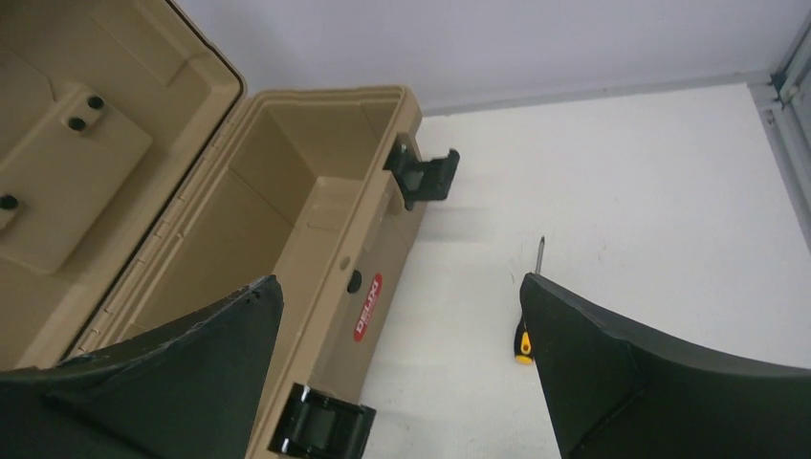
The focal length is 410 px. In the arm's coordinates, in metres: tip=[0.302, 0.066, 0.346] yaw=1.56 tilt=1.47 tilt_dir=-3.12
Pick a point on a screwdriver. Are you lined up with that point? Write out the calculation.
Screwdriver: at (522, 356)
Where the gripper would land if lowered straight down: (501, 423)
Offset right in the image ≈ 0.031 m
Offset up in the image ≈ 0.059 m
Image right, in the arm's axes = (cos(yaw), sin(yaw)) = (cos(1.56), sin(1.56)) = (0.011, 1.000)
Image up, in the arm's axes = (-sin(yaw), cos(yaw)) = (-1.000, 0.011)
Move = offset right * image right + offset up * image up = 0.031 * (0.011, 1.000) + 0.059 * (-1.000, 0.011) = (-0.059, 0.032) m
Target = tip + move = (0.302, 0.066) + (-0.059, 0.032) = (0.243, 0.098) m
Length of the move = sqrt((-0.059)^2 + 0.032^2) = 0.067 m
Lined up (within 0.02 m)? 0.067 >= 0.02, so no
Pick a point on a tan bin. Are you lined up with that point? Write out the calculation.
Tan bin: at (186, 186)
Where the gripper would land if lowered straight down: (501, 423)
Offset right in the image ≈ -0.306 m
Offset up in the image ≈ 0.237 m
Image right, in the arm's axes = (cos(yaw), sin(yaw)) = (cos(1.56), sin(1.56)) = (0.011, 1.000)
Image up, in the arm's axes = (-sin(yaw), cos(yaw)) = (-1.000, 0.011)
Move = offset right * image right + offset up * image up = -0.306 * (0.011, 1.000) + 0.237 * (-1.000, 0.011) = (-0.240, -0.303) m
Target = tip + move = (0.302, 0.066) + (-0.240, -0.303) = (0.062, -0.237) m
Length of the move = sqrt((-0.240)^2 + (-0.303)^2) = 0.387 m
Lined up (within 0.02 m)? 0.387 >= 0.02, so no
